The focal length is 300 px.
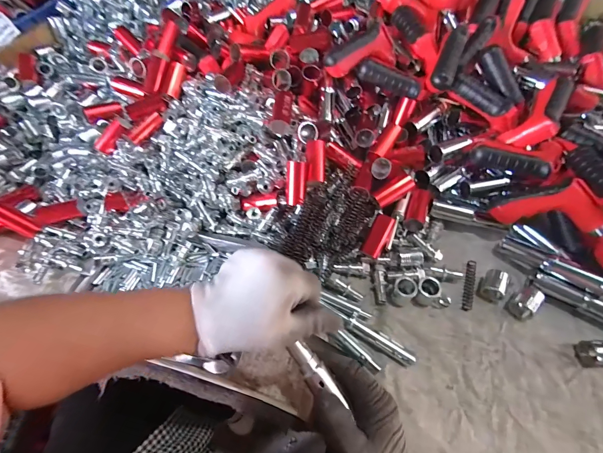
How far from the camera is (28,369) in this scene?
0.760ft

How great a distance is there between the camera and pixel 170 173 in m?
0.464

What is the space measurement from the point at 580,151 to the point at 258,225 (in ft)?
1.601

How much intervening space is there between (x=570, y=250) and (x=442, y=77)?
12.30 inches

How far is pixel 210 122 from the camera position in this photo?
1.442 feet

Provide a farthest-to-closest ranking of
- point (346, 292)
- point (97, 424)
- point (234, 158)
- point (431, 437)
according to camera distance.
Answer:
point (97, 424)
point (234, 158)
point (346, 292)
point (431, 437)

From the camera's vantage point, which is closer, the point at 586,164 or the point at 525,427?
the point at 525,427

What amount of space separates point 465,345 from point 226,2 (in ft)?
2.580

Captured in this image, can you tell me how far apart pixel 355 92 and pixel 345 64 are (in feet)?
0.149

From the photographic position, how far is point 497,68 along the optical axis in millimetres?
483

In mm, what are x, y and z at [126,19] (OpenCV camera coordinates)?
(-381, -449, 655)

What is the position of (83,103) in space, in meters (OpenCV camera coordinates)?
(-0.399, -0.226, 0.553)

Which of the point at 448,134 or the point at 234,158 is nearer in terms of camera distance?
the point at 234,158

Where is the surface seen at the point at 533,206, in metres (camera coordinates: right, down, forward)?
(0.321, -0.027, 0.418)

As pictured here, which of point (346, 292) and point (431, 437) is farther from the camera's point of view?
point (346, 292)

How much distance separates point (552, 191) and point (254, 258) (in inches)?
16.77

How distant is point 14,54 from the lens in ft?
2.031

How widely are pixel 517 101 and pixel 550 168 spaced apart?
0.423 feet

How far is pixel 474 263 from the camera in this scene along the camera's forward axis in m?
0.437

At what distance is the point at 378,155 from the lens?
45.6 centimetres

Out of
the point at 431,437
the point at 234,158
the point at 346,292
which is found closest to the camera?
the point at 431,437

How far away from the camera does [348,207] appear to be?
1.452 ft

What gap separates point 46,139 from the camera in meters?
0.591
